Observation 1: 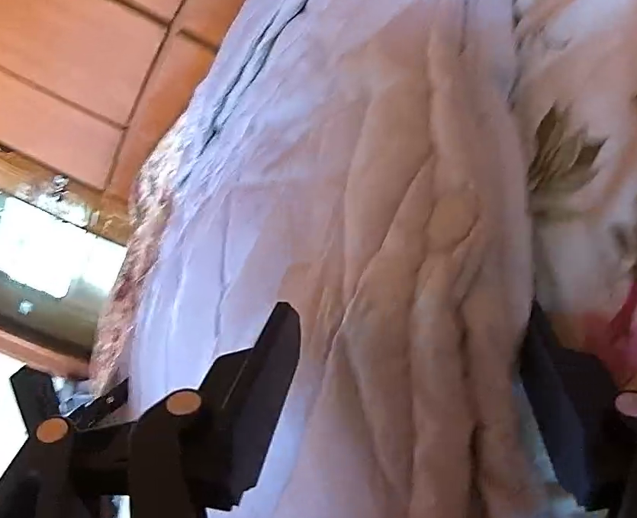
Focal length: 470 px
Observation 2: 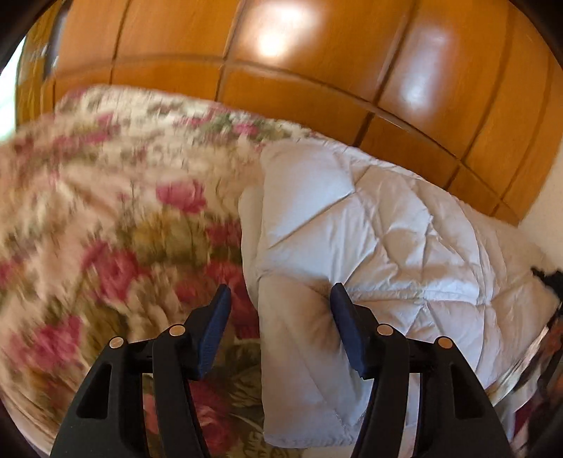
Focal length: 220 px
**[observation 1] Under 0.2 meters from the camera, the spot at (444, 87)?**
Yes

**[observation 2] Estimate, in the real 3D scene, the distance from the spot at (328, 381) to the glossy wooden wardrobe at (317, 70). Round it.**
About 0.57 meters

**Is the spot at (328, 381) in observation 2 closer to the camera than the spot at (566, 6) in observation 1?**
Yes

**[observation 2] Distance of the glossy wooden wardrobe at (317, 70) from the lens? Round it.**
About 0.41 meters

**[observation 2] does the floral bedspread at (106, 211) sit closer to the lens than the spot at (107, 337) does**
No

